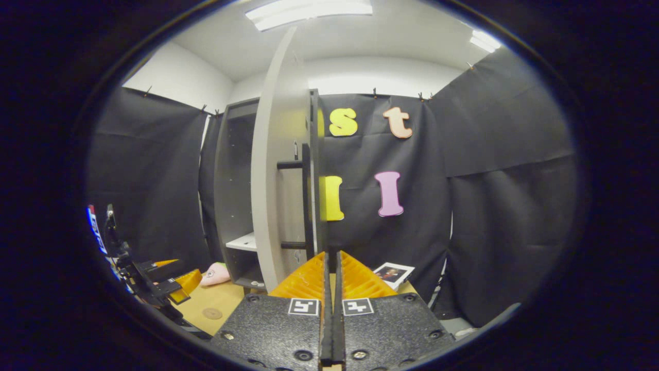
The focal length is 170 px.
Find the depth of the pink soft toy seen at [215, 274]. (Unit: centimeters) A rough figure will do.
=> About 55 centimeters
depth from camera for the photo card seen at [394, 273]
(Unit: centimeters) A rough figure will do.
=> About 62 centimeters
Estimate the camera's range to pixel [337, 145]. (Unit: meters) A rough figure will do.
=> About 0.95 meters
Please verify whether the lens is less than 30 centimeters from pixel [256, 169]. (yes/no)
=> Yes
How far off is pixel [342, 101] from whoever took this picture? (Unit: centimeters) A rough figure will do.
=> About 99 centimeters
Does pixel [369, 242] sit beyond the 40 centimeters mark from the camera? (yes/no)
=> Yes
